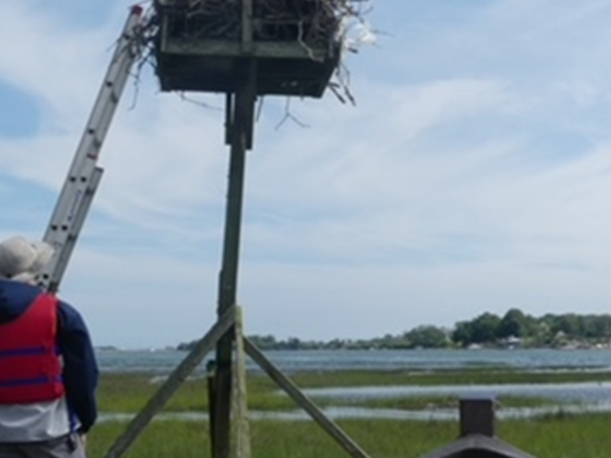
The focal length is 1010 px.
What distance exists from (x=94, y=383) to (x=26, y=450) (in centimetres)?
50

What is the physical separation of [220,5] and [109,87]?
1.07 metres

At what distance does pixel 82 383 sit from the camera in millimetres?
5330

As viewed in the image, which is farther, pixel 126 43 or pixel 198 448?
pixel 198 448

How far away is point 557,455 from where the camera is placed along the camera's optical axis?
12809 mm

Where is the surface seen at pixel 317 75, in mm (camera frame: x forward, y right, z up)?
(8341, 90, 1251)

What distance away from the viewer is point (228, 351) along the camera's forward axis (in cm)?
796

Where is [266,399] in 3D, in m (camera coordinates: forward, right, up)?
(26.55, -1.04, -4.47)

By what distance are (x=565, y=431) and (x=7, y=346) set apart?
488 inches

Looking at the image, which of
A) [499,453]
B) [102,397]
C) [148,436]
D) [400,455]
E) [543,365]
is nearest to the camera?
[499,453]

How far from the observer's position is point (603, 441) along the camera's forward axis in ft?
47.2

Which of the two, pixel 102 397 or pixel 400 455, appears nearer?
pixel 400 455

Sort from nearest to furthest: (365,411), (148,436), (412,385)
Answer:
1. (148,436)
2. (365,411)
3. (412,385)

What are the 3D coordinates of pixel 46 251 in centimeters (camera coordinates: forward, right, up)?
(557, -145, -12)

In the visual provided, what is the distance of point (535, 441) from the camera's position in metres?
14.3

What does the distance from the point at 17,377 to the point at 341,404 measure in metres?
20.8

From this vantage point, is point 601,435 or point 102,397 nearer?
point 601,435

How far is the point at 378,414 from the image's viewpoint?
21.4 m

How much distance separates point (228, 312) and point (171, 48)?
2065 millimetres

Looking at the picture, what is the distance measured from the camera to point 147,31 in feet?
26.1

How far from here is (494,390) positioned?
31363 millimetres

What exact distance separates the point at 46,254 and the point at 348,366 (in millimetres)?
57795

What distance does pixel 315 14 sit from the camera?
310 inches
